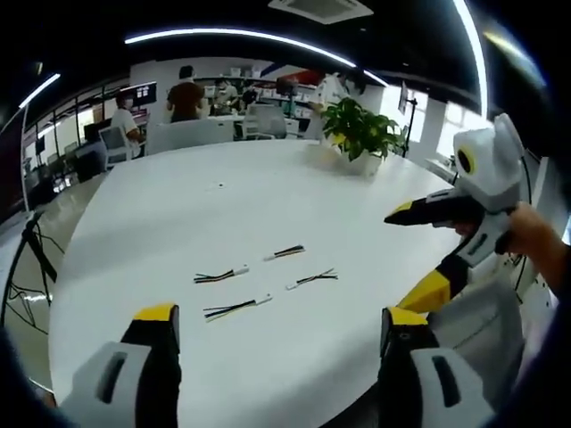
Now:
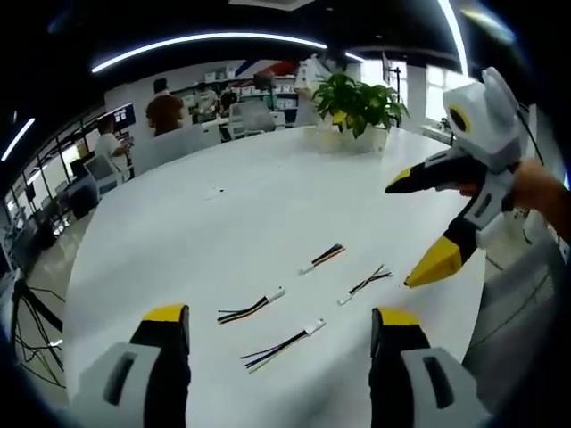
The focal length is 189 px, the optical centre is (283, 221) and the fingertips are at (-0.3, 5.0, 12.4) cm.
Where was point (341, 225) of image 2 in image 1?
[311, 231]
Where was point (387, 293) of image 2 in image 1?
[329, 291]
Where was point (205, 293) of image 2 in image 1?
[188, 260]
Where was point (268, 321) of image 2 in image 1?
[230, 288]
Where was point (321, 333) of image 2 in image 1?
[266, 305]
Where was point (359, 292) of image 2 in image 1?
[304, 284]
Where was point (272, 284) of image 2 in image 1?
[239, 262]
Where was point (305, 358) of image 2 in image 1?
[249, 319]
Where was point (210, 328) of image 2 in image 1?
[186, 285]
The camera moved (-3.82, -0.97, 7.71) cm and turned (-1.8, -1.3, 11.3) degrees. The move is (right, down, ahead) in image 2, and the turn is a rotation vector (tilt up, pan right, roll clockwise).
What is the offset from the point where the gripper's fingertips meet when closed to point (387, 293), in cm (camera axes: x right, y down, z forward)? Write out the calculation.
Match in image 1: (329, 291)
Lens distortion: too large to triangulate
Depth by eye ≈ 21.2 cm
Right of the camera ≈ 13.9 cm
Down from the camera ≈ 9.6 cm
From the fingertips = (right, down, depth) − fingertips = (13.9, 9.6, 21.2) − (-0.3, 5.0, 12.4) = (14.2, 4.6, 8.8) cm
Between the fingers? no
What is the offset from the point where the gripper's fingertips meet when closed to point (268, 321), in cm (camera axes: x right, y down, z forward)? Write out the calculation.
Match in image 1: (230, 288)
Lens distortion: too large to triangulate
Depth by eye ≈ 20.1 cm
Right of the camera ≈ -1.9 cm
Down from the camera ≈ 11.8 cm
From the fingertips = (right, down, depth) − fingertips = (-1.9, 11.8, 20.1) − (-0.3, 5.0, 12.4) = (-1.6, 6.8, 7.7) cm
Between the fingers? no
